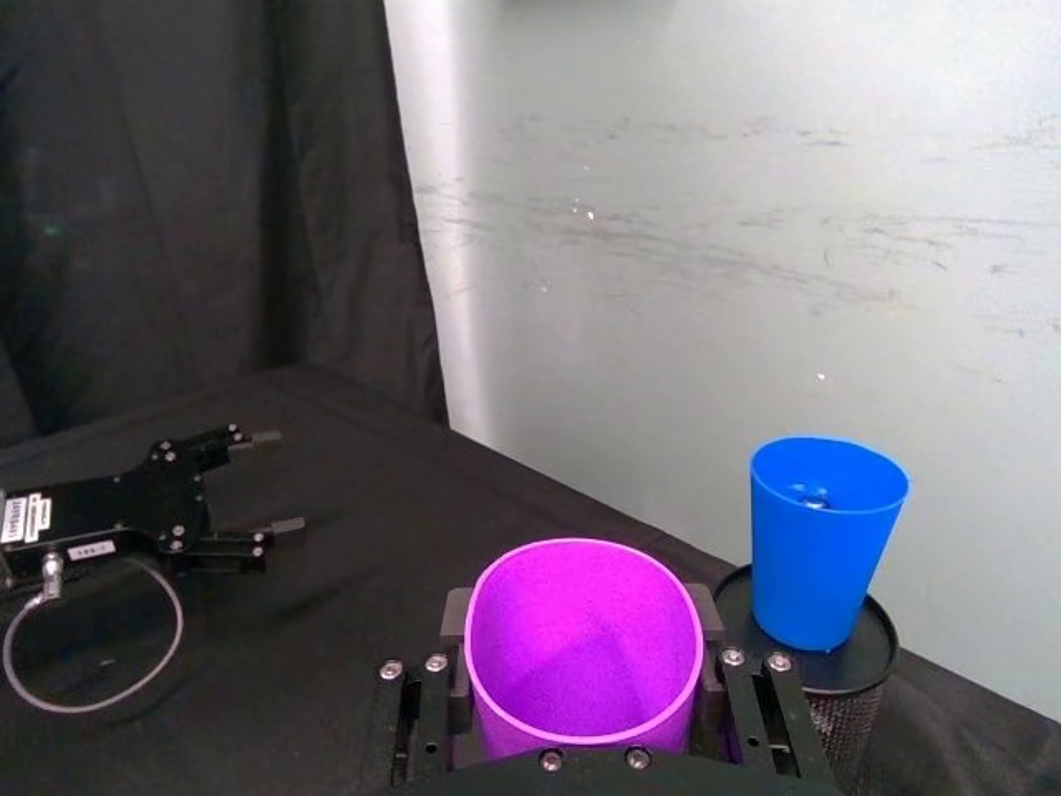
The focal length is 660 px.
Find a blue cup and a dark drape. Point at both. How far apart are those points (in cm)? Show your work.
Blue cup: at (816, 592), depth ≈ 27.4 cm
Dark drape: at (208, 216), depth ≈ 78.3 cm
Gap in the image plane ≈ 59.2 cm
Depth gap = 78.3 - 27.4 = 50.9 cm
Distance = √(gap in the image plane² + depth gap²) = √(59.2² + 50.9²) = 78.1 cm
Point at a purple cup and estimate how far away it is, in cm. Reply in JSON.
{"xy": [584, 637], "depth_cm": 16.9}
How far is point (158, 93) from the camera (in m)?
0.721
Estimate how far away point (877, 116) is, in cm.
58.4
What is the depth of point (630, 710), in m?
0.169
